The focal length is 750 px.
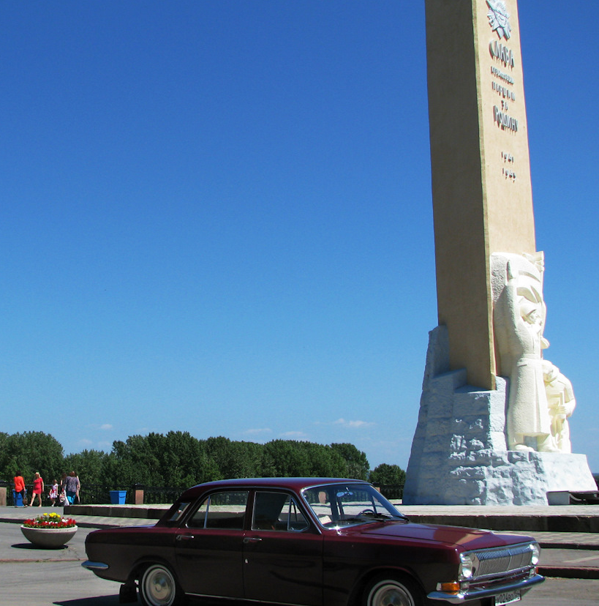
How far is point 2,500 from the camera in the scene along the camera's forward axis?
31.0 m

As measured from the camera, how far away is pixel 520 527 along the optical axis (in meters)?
14.2

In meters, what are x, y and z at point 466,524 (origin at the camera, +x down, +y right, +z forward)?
(4.31, 3.25, 14.49)

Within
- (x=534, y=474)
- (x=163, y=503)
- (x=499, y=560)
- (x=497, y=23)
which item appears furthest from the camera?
(x=163, y=503)

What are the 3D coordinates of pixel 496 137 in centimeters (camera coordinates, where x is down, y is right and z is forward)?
(-521, 624, 2356)

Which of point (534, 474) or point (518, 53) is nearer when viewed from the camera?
point (534, 474)

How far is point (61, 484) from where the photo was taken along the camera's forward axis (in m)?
30.2

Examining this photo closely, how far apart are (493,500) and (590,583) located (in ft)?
39.4

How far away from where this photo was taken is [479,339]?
2228 cm

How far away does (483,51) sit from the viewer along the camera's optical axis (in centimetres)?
2379

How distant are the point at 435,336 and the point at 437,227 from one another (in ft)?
11.5

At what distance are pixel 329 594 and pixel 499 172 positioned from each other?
63.5ft

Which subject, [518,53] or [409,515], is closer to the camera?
[409,515]

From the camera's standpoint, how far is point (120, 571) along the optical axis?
24.1 feet

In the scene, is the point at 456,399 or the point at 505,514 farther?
the point at 456,399

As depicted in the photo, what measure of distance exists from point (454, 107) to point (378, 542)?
2029cm

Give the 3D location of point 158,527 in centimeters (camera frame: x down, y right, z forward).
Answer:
(220, -138, 735)

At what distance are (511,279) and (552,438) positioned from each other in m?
4.85

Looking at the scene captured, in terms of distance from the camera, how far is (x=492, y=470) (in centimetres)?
2082

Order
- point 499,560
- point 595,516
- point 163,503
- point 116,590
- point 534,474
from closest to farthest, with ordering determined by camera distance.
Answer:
point 499,560, point 116,590, point 595,516, point 534,474, point 163,503

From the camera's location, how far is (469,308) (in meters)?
22.6

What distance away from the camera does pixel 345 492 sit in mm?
6819

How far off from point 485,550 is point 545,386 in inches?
702
